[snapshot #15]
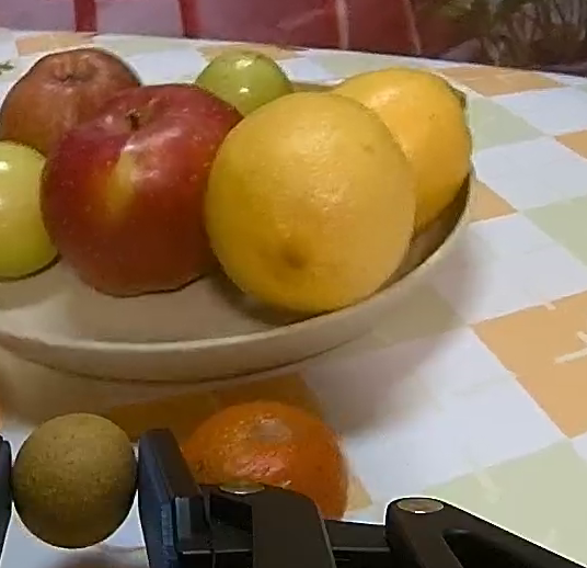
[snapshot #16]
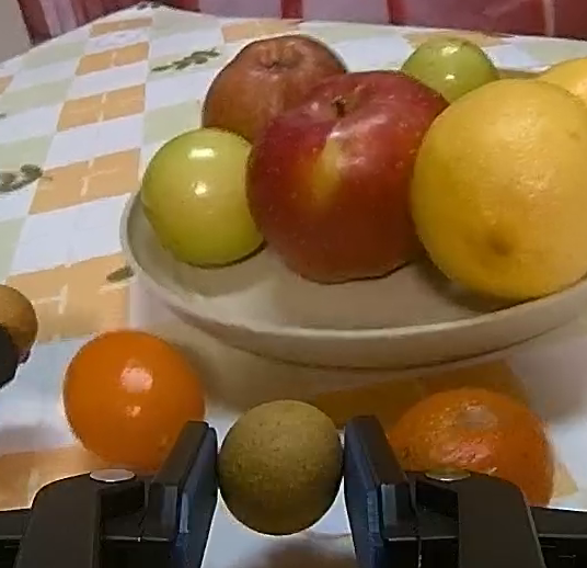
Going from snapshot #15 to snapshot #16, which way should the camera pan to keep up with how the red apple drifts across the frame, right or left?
right

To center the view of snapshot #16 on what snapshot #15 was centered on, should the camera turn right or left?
right

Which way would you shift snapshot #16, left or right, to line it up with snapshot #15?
left

